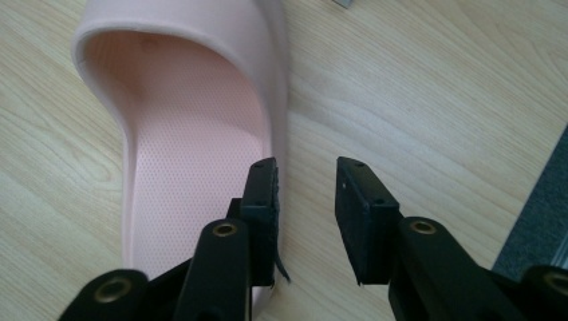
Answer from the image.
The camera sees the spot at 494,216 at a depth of 18.3 cm.
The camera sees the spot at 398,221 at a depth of 7.6 cm.
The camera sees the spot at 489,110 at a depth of 19.4 cm.
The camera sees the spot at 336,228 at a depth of 18.1 cm.
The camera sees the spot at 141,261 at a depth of 15.2 cm.
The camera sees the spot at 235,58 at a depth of 12.5 cm.
